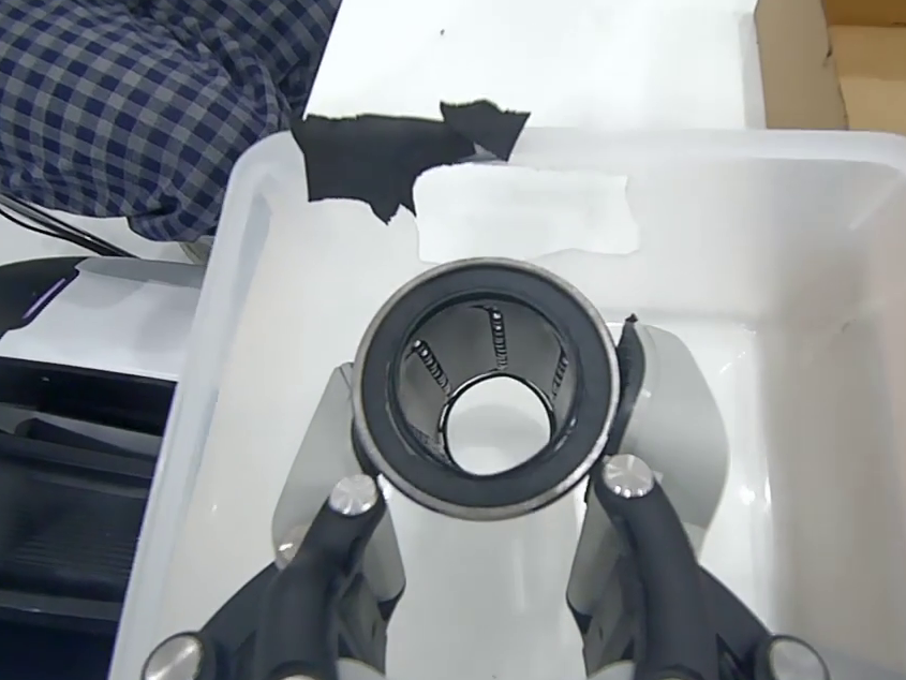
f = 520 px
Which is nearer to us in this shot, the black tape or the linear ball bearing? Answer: linear ball bearing
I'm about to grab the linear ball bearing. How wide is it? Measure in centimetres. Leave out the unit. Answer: 5.3
